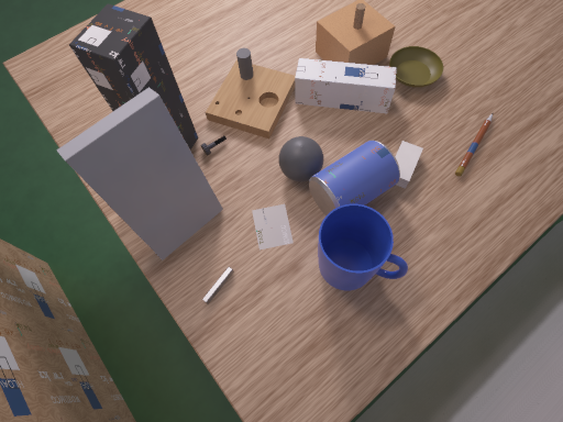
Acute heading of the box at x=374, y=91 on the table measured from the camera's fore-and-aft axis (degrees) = 76
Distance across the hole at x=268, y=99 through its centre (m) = 0.033
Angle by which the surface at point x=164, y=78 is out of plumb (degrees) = 0
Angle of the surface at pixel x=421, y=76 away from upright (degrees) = 89
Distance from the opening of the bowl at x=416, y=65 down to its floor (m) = 0.017
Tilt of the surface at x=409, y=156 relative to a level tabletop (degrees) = 0
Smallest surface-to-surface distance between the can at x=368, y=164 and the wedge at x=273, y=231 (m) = 0.041
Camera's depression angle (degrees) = 65
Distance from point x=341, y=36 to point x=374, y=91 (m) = 0.114
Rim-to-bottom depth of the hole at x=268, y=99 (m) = 0.014
